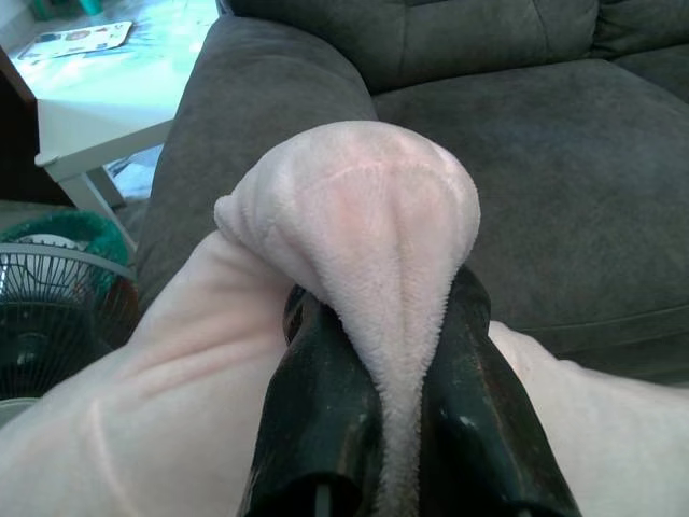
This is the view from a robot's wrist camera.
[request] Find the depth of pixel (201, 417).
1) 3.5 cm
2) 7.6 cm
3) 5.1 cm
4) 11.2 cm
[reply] 4
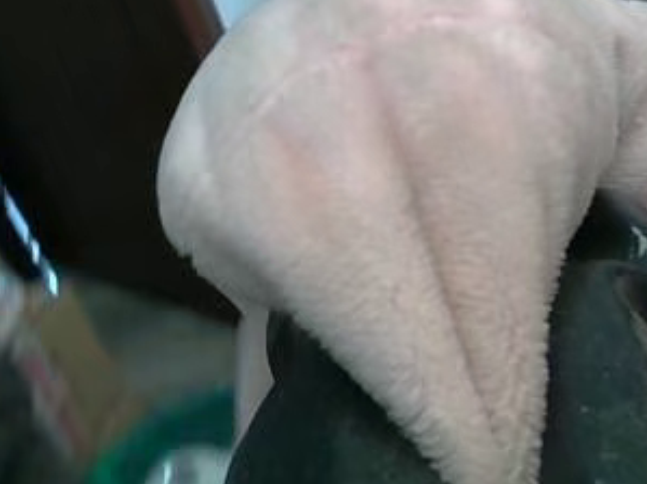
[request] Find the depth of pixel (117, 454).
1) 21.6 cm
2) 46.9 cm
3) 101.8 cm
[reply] 3
